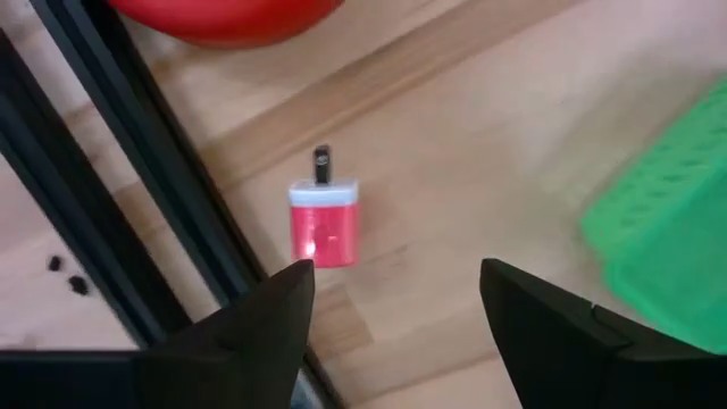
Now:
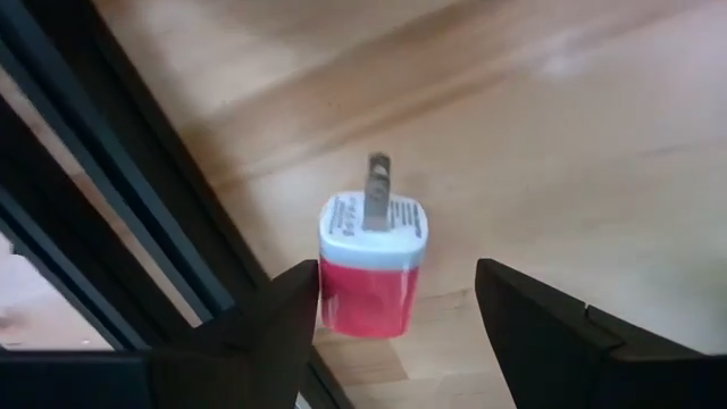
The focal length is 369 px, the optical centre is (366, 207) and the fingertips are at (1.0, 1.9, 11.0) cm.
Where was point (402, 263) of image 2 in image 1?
[345, 200]
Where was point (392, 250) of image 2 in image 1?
[336, 192]
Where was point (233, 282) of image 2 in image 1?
[242, 265]
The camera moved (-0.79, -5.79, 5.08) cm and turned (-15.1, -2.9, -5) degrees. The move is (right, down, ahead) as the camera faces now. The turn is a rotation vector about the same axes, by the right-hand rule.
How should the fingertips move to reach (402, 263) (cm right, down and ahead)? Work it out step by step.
In image 1: (345, 200)
Lens distortion: small
With the camera's turn undone = (345, 200) rotated by (15.1, 2.9, 5) degrees = (368, 99)
Parallax in y = 99 − 263 = -164 px
Pixels from centre = 99 − 207 = -108 px
Depth = (focal length × move down − pixels from centre × move ahead) ÷ parallax = (369 × (-5.79) − (-108) × 5.08) ÷ (-164) = (-2136.51 − (-548.64)) ÷ (-164) = -1587.87 ÷ (-164) = 9.7 cm
Right of the camera = (x − centre x) × depth ÷ focal length = (402 − 366) × 9.7 ÷ 369 = 0.9 cm
Down from the camera = (y − centre y) × depth ÷ focal length = (263 − 207) × 9.7 ÷ 369 = 1.5 cm
Offset = (right, down, depth) − fingertips = (0.9, 1.5, 9.7) − (1.0, 1.9, 11.0) = (-0.1, -0.4, -1.3) cm
Would closing now pinch that exact spot? yes
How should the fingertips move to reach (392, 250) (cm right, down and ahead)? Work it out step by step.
In image 1: (336, 192)
Lens distortion: small
With the camera's turn undone = (336, 192) rotated by (15.1, 2.9, 5) degrees = (360, 90)
Parallax in y = 90 − 250 = -160 px
Pixels from centre = 90 − 207 = -117 px
Depth = (focal length × move down − pixels from centre × move ahead) ÷ parallax = (369 × (-5.79) − (-117) × 5.08) ÷ (-160) = (-2136.51 − (-594.36)) ÷ (-160) = -1542.15 ÷ (-160) = 9.6 cm
Right of the camera = (x − centre x) × depth ÷ focal length = (392 − 366) × 9.6 ÷ 369 = 0.7 cm
Down from the camera = (y − centre y) × depth ÷ focal length = (250 − 207) × 9.6 ÷ 369 = 1.1 cm
Offset = (right, down, depth) − fingertips = (0.7, 1.1, 9.6) − (1.0, 1.9, 11.0) = (-0.3, -0.8, -1.4) cm
Would closing now pinch that exact spot? maybe
